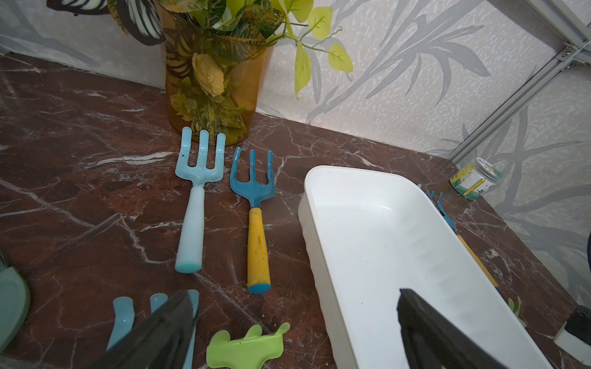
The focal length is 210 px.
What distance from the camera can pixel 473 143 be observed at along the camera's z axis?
2.383 ft

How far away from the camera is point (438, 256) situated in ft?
1.12

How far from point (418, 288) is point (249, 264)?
0.27 m

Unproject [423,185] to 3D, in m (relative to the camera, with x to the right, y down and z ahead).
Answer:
(0.342, 0.007, 0.550)

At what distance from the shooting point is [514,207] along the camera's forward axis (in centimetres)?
63.4

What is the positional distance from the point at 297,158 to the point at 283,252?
200mm

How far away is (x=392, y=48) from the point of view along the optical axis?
1.575 ft

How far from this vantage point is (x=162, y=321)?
75mm

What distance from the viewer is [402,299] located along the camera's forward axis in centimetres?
9.1

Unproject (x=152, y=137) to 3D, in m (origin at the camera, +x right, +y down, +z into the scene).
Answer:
(-0.222, -0.066, 0.324)

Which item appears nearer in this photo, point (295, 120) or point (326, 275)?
point (326, 275)

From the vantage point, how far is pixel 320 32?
0.857ft

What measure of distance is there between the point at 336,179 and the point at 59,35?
522mm

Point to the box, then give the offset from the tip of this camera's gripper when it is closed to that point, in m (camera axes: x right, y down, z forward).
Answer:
[383,239], offset (0.156, 0.041, 0.267)

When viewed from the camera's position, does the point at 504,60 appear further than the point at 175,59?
Yes

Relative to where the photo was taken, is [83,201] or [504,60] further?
[504,60]

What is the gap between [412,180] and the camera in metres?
0.55

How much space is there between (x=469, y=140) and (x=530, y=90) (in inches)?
7.30
